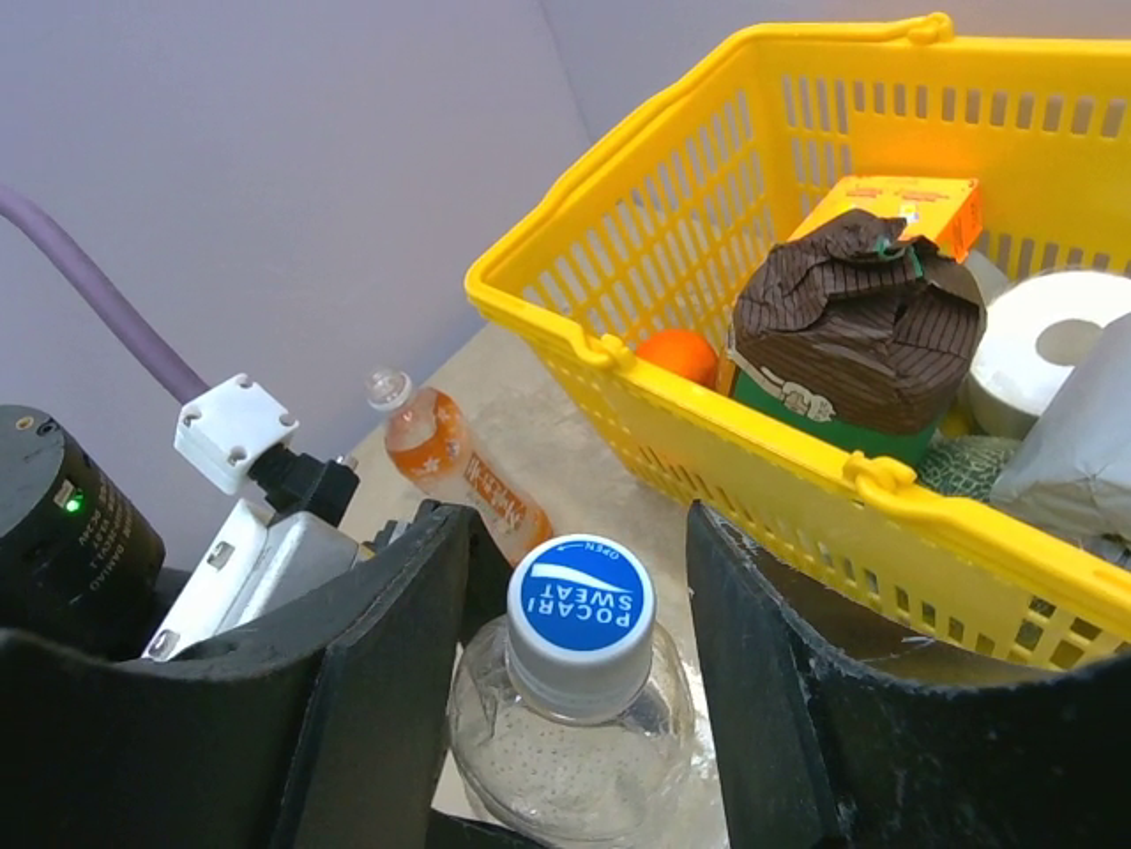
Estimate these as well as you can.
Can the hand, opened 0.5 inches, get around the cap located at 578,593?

Nope

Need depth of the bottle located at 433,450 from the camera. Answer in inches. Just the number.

18.5

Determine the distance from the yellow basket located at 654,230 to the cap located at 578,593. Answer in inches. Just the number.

17.3

